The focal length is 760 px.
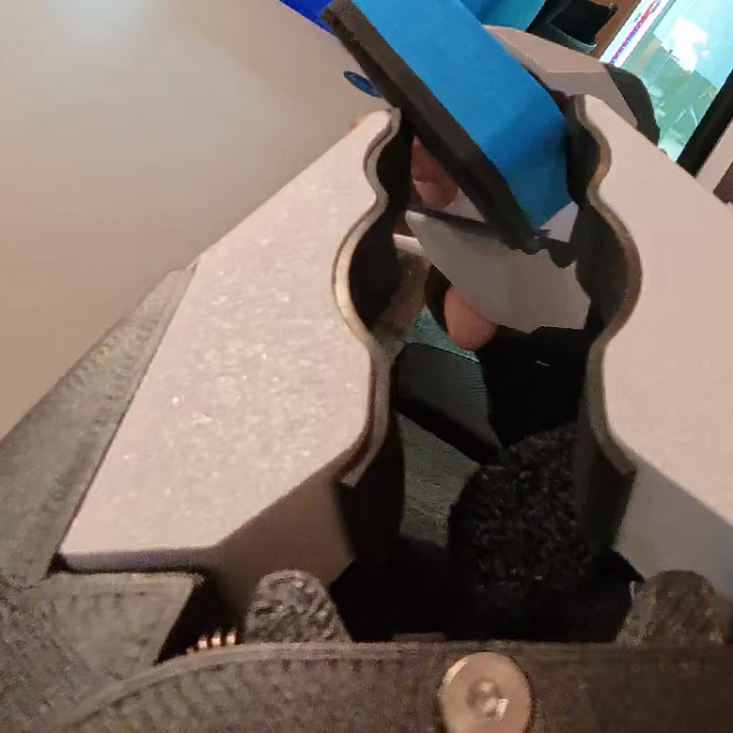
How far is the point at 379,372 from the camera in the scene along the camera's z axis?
0.272ft

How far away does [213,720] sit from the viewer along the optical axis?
0.192 ft

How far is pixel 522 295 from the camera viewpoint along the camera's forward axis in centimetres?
20.2

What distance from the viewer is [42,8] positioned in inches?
14.58

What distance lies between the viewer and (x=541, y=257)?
0.655 ft

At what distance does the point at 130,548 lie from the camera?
7.3cm

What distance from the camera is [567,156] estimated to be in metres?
0.127

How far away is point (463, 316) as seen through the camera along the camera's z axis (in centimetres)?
23.4
